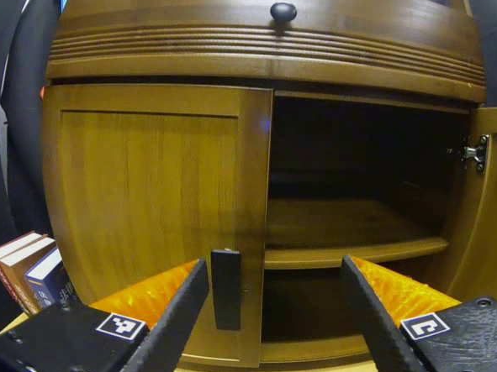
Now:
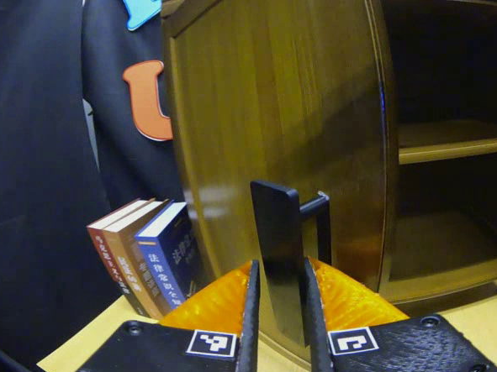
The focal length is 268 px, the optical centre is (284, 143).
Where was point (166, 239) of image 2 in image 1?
[51, 282]
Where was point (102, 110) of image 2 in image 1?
[15, 124]
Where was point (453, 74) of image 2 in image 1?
[361, 147]
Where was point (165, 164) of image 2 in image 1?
hidden
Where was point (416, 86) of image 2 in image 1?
[316, 156]
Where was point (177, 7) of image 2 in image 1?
[58, 71]
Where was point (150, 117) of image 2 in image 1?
hidden
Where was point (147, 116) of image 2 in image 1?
hidden
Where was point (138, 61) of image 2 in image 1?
hidden
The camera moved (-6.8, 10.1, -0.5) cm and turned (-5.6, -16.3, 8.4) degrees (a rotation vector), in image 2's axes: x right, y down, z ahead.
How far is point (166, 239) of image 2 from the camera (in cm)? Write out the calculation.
In image 1: (51, 282)
Lens distortion: too large to triangulate
Depth by eye ≈ 36.5 cm
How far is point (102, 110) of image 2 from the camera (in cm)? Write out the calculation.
In image 1: (15, 124)
Lens distortion: too large to triangulate
Depth by eye ≈ 72.8 cm
